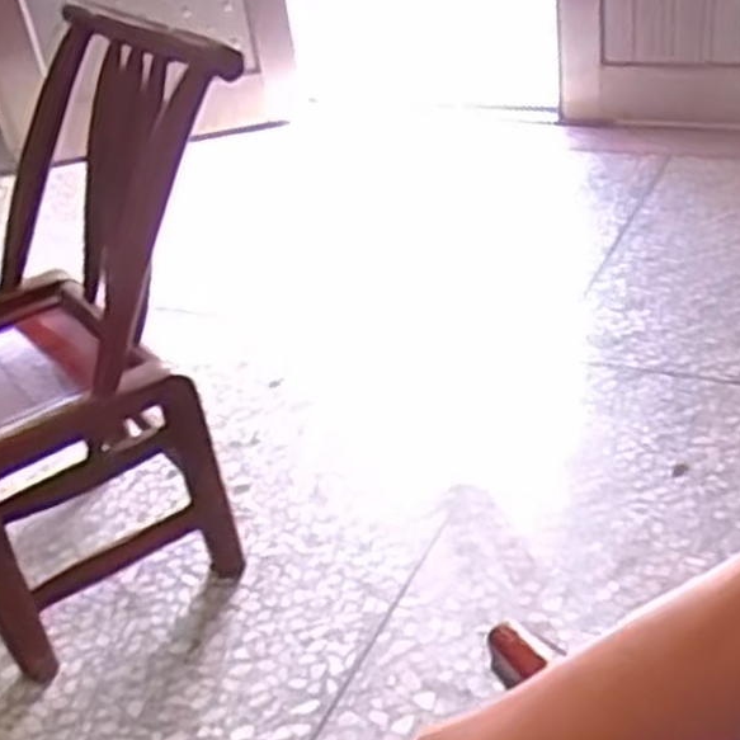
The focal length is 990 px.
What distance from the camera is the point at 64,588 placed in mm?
1197

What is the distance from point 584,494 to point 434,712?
0.403 meters

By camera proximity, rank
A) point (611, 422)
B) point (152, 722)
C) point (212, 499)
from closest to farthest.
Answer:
point (152, 722)
point (212, 499)
point (611, 422)

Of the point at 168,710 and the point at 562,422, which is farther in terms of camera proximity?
the point at 562,422

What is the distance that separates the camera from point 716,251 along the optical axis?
195.1 centimetres

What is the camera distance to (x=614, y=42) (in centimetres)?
263.5

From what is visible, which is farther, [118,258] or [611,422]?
[611,422]

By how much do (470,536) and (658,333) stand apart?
2.028ft

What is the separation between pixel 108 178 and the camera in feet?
4.239

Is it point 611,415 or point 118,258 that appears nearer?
point 118,258

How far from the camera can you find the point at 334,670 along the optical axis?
112.6 cm

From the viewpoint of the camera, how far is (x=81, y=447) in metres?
1.118

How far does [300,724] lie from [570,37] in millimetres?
2241

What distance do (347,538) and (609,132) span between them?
1743 mm

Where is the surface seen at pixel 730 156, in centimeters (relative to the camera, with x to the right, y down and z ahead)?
(88.7, -52.5, 237.1)

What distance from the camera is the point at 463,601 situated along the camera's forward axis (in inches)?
46.64

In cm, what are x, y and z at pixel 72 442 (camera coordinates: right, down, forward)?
(-32.4, 8.0, 111.6)

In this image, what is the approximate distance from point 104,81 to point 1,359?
0.373 m

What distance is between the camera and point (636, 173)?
234.4 cm

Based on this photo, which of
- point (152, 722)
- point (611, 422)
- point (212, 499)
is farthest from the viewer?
point (611, 422)

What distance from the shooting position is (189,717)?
1.105m

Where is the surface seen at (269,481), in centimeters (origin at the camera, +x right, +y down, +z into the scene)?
(-14.6, 16.5, 147.4)

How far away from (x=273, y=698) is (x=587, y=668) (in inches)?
32.44
